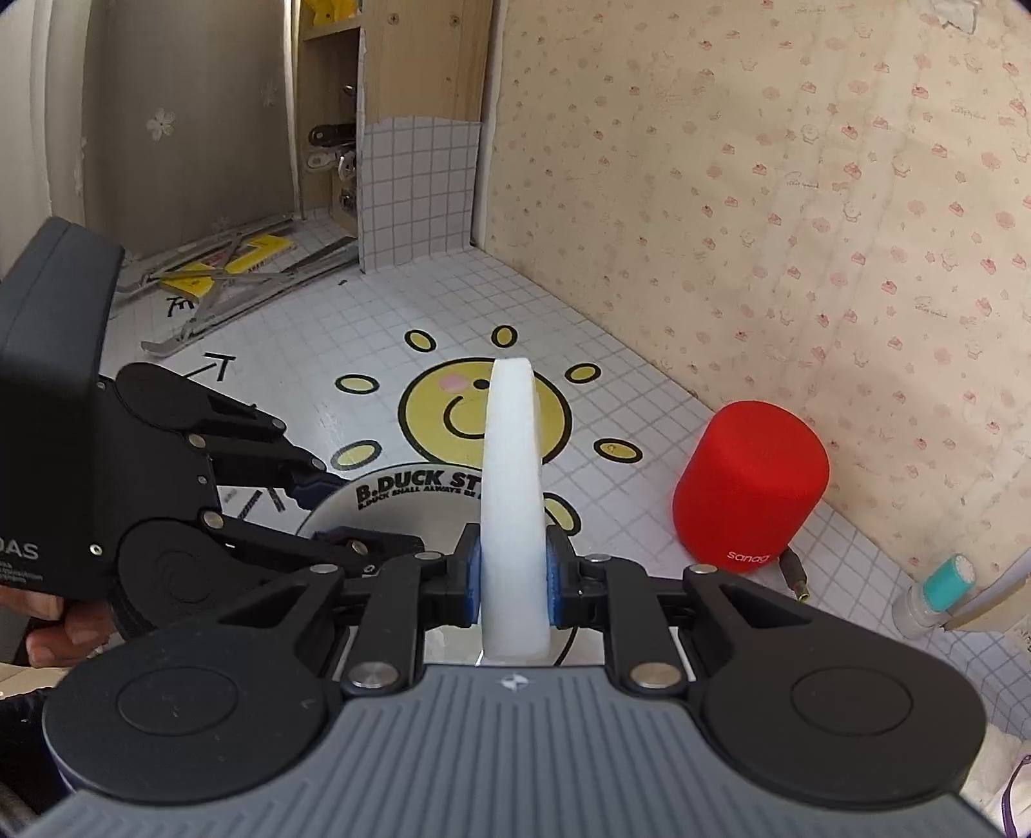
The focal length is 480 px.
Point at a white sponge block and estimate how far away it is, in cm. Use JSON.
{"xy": [513, 574], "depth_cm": 11.7}
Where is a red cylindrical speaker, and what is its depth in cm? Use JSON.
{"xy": [757, 476], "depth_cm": 21.7}
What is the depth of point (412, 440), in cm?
31.2
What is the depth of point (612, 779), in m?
0.039
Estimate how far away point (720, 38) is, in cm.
22.2
